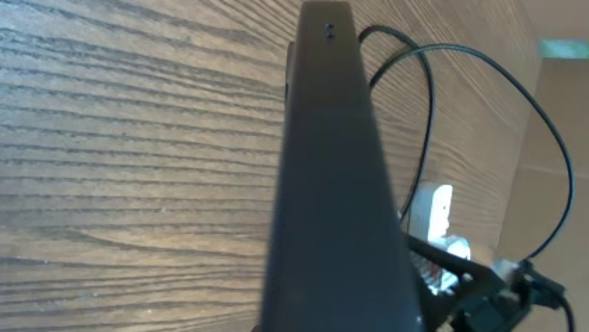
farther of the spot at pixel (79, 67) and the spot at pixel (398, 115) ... spot at pixel (398, 115)
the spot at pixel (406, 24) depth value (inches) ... 16.4
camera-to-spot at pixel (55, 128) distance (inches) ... 7.4
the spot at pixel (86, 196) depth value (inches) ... 7.9
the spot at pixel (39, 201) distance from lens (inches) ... 7.3
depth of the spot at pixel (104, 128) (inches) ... 8.0
